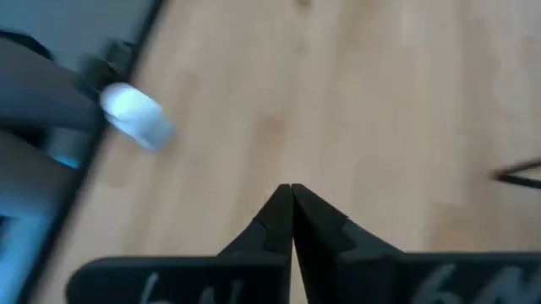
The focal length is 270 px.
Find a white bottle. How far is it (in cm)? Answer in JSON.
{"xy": [133, 112], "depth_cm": 29.2}
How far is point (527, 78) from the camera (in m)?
0.399
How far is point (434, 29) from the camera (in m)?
0.430
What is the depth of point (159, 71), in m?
0.407
